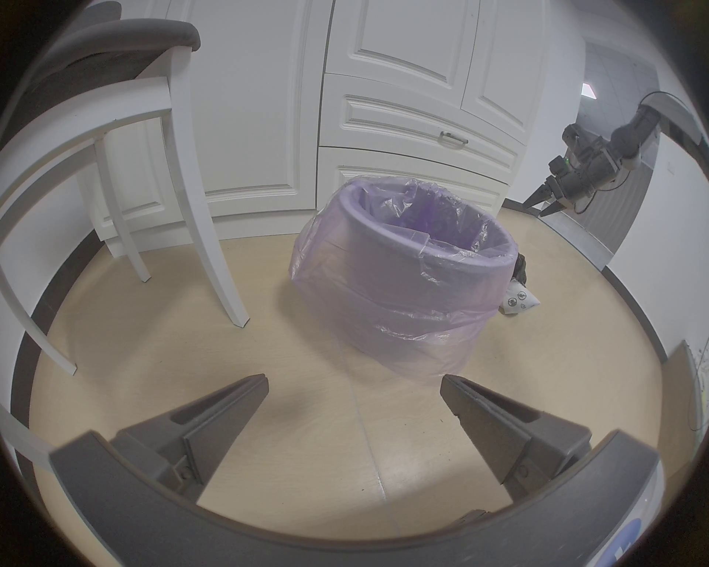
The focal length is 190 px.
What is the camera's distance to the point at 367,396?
0.898 ft

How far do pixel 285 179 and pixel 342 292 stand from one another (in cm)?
42.2

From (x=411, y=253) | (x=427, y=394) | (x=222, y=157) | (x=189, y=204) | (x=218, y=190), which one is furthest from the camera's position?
(x=218, y=190)

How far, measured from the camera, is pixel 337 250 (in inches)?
7.45

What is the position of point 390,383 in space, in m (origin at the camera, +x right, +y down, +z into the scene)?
(0.061, 0.165, 0.292)

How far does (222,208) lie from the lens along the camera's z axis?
45.2 centimetres

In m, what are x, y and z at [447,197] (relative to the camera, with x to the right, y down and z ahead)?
(0.159, -0.148, 0.289)

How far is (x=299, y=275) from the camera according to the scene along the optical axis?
239mm

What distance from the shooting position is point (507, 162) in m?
0.534

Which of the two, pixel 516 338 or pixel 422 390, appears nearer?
pixel 422 390

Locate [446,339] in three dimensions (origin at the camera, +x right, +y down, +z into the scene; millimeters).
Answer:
(91, 54, 173)

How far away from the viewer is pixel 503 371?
1.019ft

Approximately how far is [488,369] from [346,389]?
0.929 feet

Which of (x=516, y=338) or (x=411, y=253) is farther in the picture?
(x=516, y=338)

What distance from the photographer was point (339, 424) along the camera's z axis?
0.785 ft

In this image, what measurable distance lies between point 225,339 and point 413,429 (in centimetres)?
35.4

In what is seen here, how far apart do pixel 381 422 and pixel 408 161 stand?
2.071ft

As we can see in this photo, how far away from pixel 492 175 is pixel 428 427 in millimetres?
828

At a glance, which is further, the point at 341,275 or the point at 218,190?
the point at 218,190

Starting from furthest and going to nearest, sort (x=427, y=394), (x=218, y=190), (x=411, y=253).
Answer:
(x=218, y=190) > (x=427, y=394) > (x=411, y=253)

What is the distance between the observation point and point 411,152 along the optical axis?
47.3 cm

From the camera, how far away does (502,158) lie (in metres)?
0.522

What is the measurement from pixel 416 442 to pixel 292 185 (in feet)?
2.022
